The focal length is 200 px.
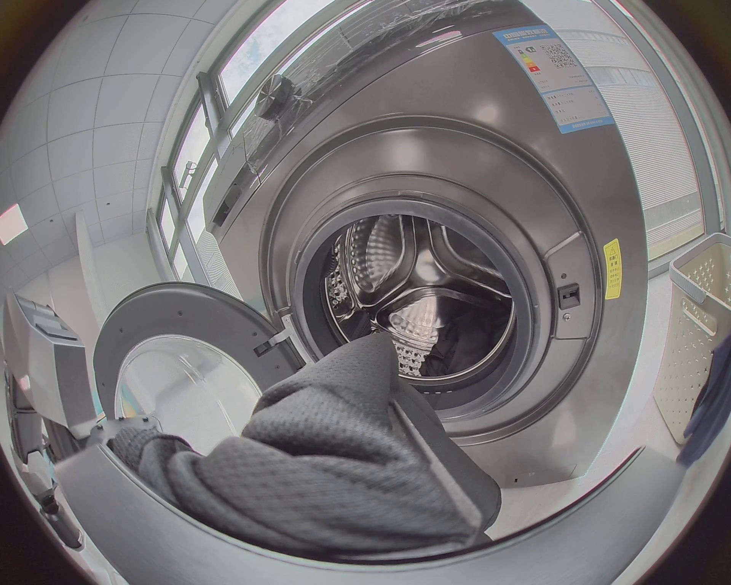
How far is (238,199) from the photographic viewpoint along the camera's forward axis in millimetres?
261

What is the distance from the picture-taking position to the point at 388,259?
0.519m

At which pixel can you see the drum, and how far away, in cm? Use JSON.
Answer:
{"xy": [457, 342], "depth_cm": 37.0}

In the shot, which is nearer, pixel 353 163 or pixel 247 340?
pixel 353 163

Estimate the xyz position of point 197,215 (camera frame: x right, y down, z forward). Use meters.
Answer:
(-1.906, -0.863, 1.731)

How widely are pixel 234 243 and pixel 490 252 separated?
384 millimetres

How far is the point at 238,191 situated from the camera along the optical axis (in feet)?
0.830

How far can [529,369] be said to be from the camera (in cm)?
17.1

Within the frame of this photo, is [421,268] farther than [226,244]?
Yes

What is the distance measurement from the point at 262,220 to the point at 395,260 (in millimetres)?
338

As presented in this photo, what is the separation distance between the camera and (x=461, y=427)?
9.64 inches

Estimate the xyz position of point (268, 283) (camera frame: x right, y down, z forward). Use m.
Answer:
(-0.164, -0.014, 0.314)

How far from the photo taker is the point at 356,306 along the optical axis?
2.035ft

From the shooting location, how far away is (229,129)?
44.50 inches

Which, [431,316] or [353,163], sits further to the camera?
[431,316]

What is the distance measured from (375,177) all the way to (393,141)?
38 millimetres

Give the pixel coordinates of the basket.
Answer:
(700,335)

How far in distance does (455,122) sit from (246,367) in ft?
1.340

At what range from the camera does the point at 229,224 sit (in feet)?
0.980
